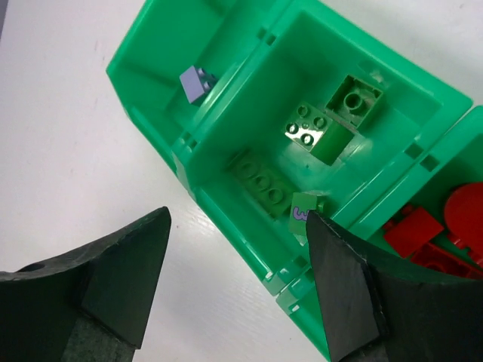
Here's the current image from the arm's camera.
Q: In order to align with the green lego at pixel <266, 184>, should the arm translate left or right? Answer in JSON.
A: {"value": "right"}
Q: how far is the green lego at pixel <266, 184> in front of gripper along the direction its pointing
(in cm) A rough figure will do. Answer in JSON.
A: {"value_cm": 8}
